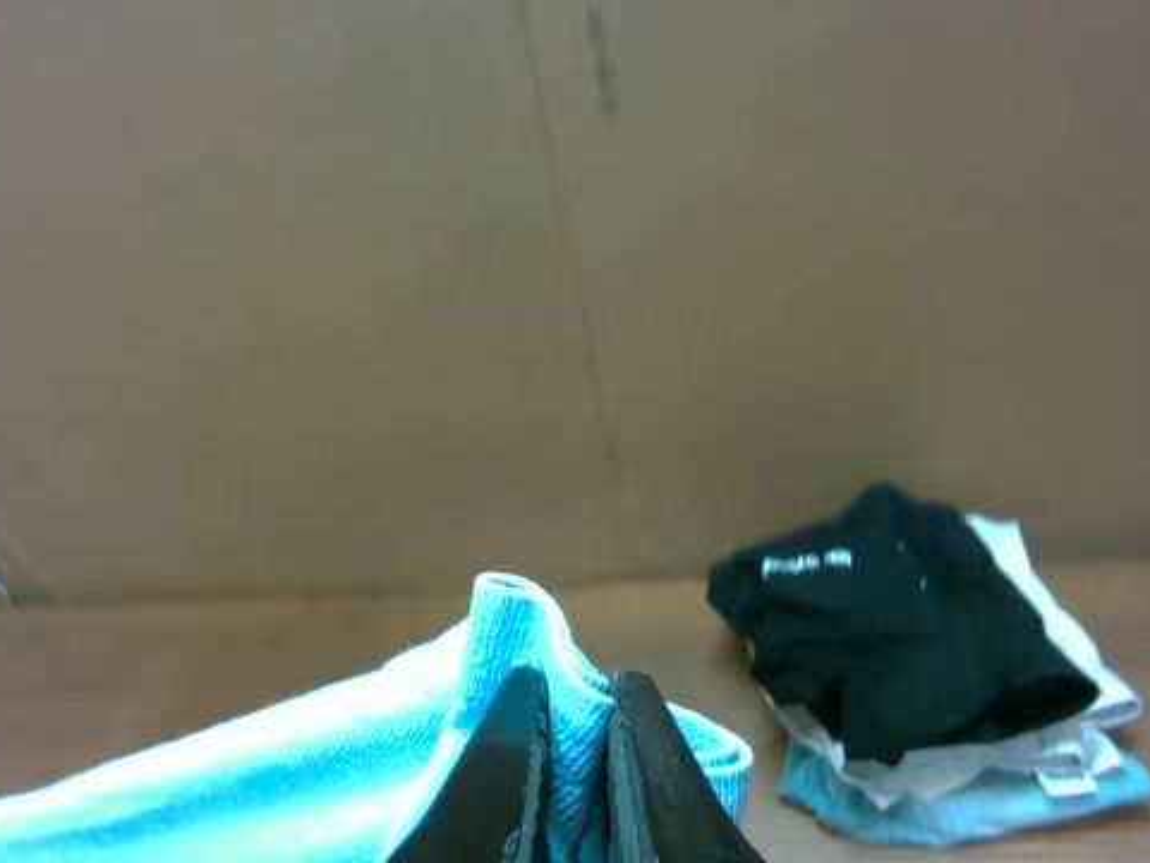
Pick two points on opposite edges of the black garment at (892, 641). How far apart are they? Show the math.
Real size: about 21.7 cm
Edge pixels: (804, 529), (972, 741)
Size in the image = sqrt((972 - 804)^2 + (741 - 529)^2) = 270 px
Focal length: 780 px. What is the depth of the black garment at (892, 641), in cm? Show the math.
Distance from the camera = focal length * real size / size in the image = 780 * 21.7 / 270 = 62.7 cm
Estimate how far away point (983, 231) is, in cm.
59.5
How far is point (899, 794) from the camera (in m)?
0.592
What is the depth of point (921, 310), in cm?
64.4
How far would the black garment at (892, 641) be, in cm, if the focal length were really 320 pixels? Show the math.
Distance from the camera = focal length * real size / size in the image = 320 * 21.7 / 270 = 25.7 cm
